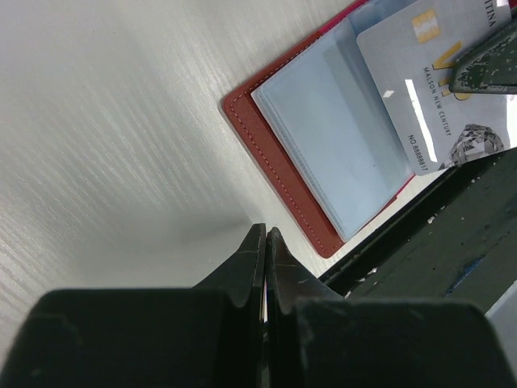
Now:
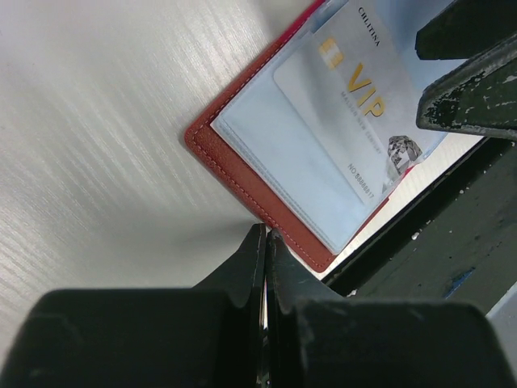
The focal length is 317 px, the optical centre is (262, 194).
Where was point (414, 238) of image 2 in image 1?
[429, 221]
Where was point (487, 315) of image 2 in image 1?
[495, 305]
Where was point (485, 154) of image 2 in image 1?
hidden
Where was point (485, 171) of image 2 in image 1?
[494, 163]
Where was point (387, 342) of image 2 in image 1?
on the gripper
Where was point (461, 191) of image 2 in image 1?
[473, 181]
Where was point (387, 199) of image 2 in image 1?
[407, 181]
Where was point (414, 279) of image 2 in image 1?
[429, 262]
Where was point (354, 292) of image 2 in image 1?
[374, 270]
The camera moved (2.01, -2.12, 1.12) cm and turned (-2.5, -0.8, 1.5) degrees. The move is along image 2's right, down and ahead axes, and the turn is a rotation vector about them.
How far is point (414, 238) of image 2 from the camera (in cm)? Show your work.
Match in image 1: (429, 221)
Lens distortion: small
Without the rotation = (429, 221) rotated by (2.5, 0.8, -1.5) degrees = (435, 203)
Shift in y = 203 - 238 = -35 px
Pixels from centre = 203 - 194 = 9 px
Depth = (focal length × move down - pixels from centre × move ahead) / shift = (317 × (-2.12) - 9 × 1.12) / (-35) = (-672.04 - 10.08) / (-35) = -682.12 / (-35) = 19.5 cm
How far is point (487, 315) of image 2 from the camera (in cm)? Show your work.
Match in image 1: (495, 305)
Lens distortion: small
Without the rotation = (495, 305) rotated by (2.5, 0.8, -1.5) degrees = (501, 285)
Shift in y = 285 - 315 = -30 px
Pixels from centre = 285 - 194 = 91 px
Depth = (focal length × move down - pixels from centre × move ahead) / shift = (317 × (-2.12) - 91 × 1.12) / (-30) = (-672.04 - 101.92) / (-30) = -773.96 / (-30) = 25.8 cm
